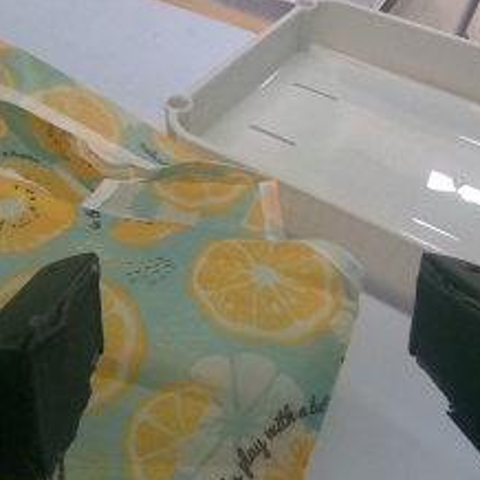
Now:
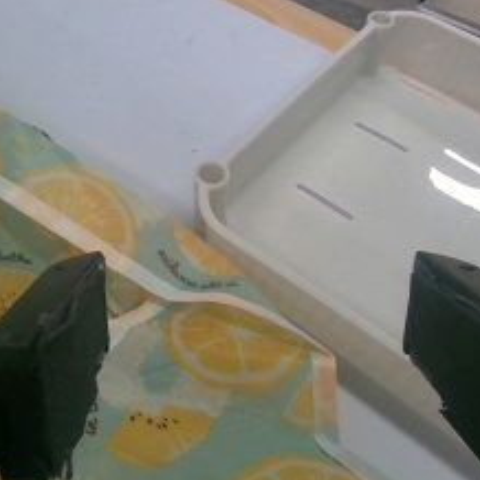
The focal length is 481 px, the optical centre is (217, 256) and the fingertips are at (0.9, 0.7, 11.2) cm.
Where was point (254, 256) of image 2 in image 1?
[216, 153]
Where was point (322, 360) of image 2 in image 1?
[266, 183]
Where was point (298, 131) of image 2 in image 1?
[247, 86]
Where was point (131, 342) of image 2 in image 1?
[122, 191]
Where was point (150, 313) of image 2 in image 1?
[136, 180]
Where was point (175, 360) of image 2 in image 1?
[156, 197]
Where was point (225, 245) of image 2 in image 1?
[193, 146]
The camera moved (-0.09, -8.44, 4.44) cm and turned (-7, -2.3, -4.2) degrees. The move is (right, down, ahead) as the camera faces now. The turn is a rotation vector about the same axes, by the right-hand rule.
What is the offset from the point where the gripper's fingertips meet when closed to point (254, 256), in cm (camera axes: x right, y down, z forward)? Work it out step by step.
In image 1: (216, 153)
Lens distortion: small
With the camera's turn undone = (216, 153) rotated by (7, 2.3, 4.2) degrees = (246, 90)
Parallax in y = 90 - 256 = -166 px
Pixels from centre = 90 - 256 = -166 px
Depth = (focal length * move down - pixels from centre * move ahead) / parallax = (481 * (-8.44) - (-166) * 4.44) / (-166) = (-4059.64 - (-737.04)) / (-166) = -3322.6 / (-166) = 20.0 cm
Right of the camera = (x - centre x) * depth / focal length = (254 - 217) * 20.0 / 481 = 1.5 cm
Down from the camera = (y - centre y) * depth / focal length = (256 - 256) * 20.0 / 481 = 0.0 cm
From the fingertips = (right, down, depth) - fingertips = (1.5, 0.0, 20.0) - (0.9, 0.7, 11.2) = (0.6, -0.7, 8.8) cm
If I closed now, would that point be between the fingertips? no
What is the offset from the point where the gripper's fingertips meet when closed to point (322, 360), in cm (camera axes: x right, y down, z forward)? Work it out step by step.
In image 1: (266, 183)
Lens distortion: small
With the camera's turn undone = (266, 183) rotated by (7, 2.3, 4.2) degrees = (295, 126)
Parallax in y = 126 - 360 = -234 px
Pixels from centre = 126 - 256 = -130 px
Depth = (focal length * move down - pixels from centre * move ahead) / parallax = (481 * (-8.44) - (-130) * 4.44) / (-234) = (-4059.64 - (-577.2)) / (-234) = -3482.44 / (-234) = 14.9 cm
Right of the camera = (x - centre x) * depth / focal length = (322 - 217) * 14.9 / 481 = 3.3 cm
Down from the camera = (y - centre y) * depth / focal length = (360 - 256) * 14.9 / 481 = 3.2 cm
From the fingertips = (right, down, depth) - fingertips = (3.3, 3.2, 14.9) - (0.9, 0.7, 11.2) = (2.4, 2.5, 3.7) cm
If I closed now, would that point be between the fingertips? no
